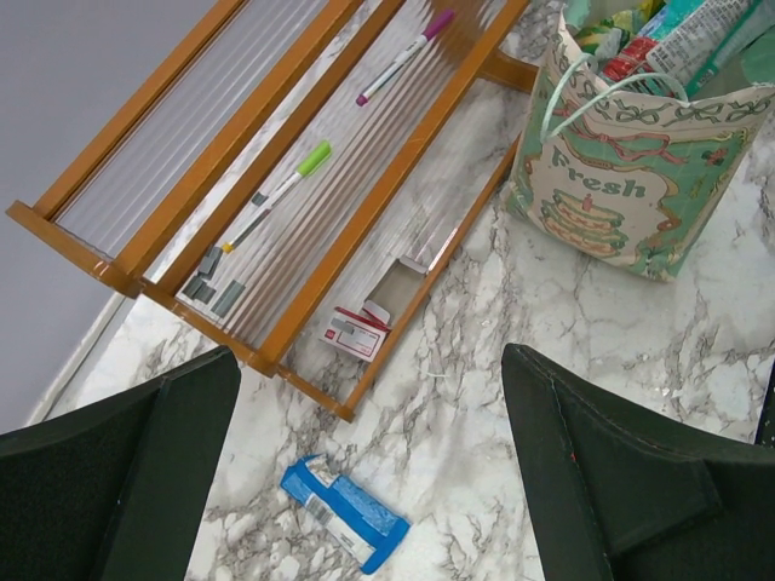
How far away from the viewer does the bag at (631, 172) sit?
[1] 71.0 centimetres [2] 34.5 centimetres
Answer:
2
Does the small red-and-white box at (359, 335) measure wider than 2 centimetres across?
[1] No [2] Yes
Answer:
2
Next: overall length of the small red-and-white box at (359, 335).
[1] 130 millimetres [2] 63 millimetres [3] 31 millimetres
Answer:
2
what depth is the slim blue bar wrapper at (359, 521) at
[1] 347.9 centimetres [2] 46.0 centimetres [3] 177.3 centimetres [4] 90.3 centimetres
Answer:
2
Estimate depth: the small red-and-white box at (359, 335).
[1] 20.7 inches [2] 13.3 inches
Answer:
1
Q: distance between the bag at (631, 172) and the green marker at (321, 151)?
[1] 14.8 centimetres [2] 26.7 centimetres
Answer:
2
